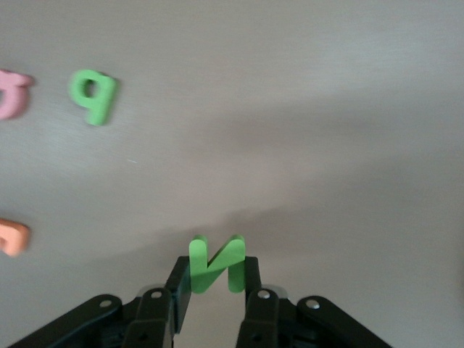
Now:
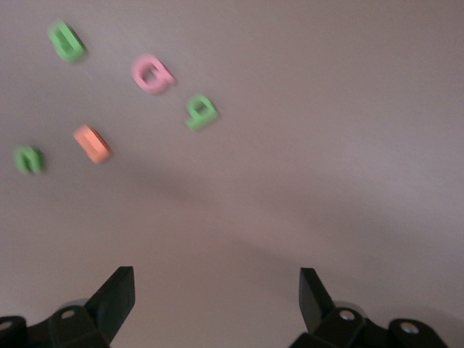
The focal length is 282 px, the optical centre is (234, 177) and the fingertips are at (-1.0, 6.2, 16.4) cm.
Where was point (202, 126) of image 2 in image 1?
[107, 110]
